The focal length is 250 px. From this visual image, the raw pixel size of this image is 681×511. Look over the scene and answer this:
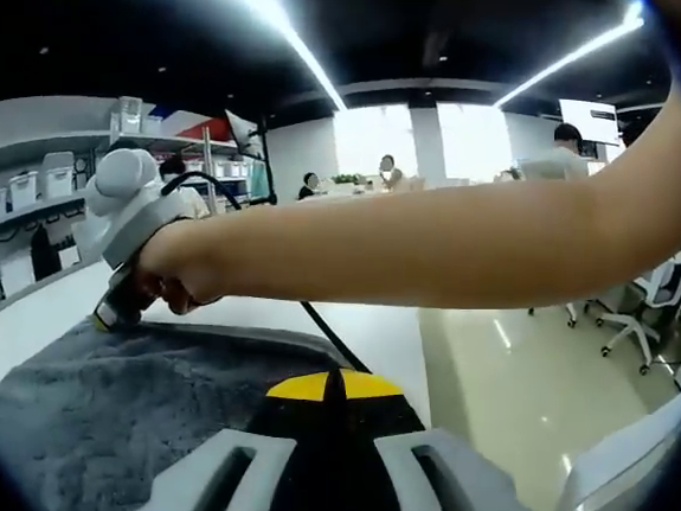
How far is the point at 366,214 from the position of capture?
0.119 m

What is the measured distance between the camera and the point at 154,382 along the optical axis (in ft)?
0.336

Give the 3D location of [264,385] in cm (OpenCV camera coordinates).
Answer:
(-3.8, 6.6, 11.1)

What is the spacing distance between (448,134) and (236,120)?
4652mm

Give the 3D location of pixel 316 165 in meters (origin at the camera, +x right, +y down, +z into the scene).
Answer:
(-0.497, -1.931, 5.147)

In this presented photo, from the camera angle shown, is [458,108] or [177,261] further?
[458,108]

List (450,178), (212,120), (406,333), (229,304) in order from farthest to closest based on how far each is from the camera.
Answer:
1. (450,178)
2. (212,120)
3. (229,304)
4. (406,333)

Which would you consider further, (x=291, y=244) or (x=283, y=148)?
(x=283, y=148)

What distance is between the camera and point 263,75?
9.935 feet

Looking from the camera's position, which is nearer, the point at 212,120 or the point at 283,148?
the point at 212,120

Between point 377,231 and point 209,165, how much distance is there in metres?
3.439

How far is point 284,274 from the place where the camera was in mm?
122

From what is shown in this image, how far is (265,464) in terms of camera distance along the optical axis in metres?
0.045

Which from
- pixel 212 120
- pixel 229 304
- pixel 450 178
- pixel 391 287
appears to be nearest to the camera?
pixel 391 287

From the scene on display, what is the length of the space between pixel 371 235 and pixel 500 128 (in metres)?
6.246

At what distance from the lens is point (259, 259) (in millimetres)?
123

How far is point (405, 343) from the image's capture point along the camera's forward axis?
15.3 cm

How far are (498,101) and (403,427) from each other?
6439mm

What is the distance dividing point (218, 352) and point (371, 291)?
98mm

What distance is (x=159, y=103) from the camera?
2.425m

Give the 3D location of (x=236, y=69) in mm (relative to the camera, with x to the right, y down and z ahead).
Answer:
(-1432, -2640, 2601)

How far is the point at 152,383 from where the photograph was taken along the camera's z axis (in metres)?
0.101

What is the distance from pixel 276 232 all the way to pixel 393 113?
18.662 feet
